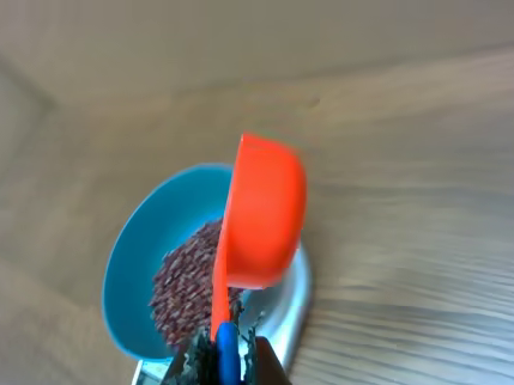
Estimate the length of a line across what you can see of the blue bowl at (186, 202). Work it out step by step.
True span ≈ 16.3 cm
Edges: (125, 351), (189, 169)
Span in pixels = √((189 - 125)² + (351 - 169)²) = 193 px
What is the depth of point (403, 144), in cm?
37.3
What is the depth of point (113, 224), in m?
0.58
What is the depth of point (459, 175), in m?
0.33
